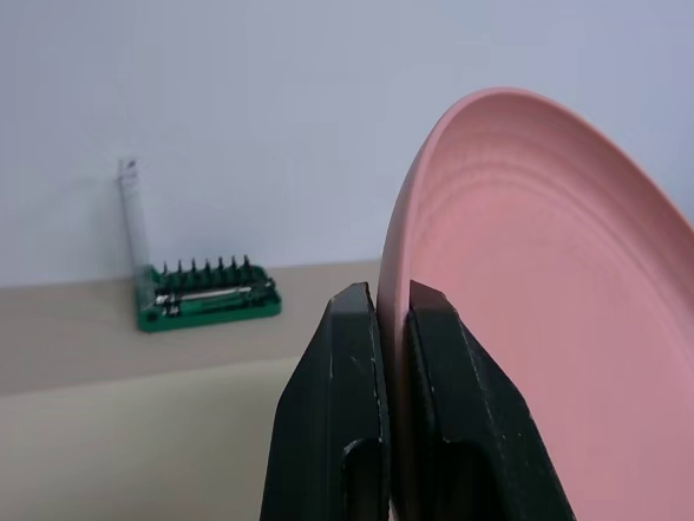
At what distance from the camera does the surface at (449, 190) appear? No need to be exact. Say it as you would aloud.
Answer:
Six inches.
distance from camera to the surface at (267, 253)? No need to be exact. Say it as you would aloud.
Answer:
Twenty-five inches.
camera to the surface at (570, 253) distance pls
No need to be exact. Say it as you would aloud.
Answer:
Seven inches.
Could you estimate how far the surface at (96, 177) is from the camera? No need to be exact. Say it as you would aloud.
Answer:
Twenty inches.
Please tell me the depth of the surface at (394, 461) as seen from the camera. No need to be exact. Say it as you would aloud.
Answer:
Three inches.
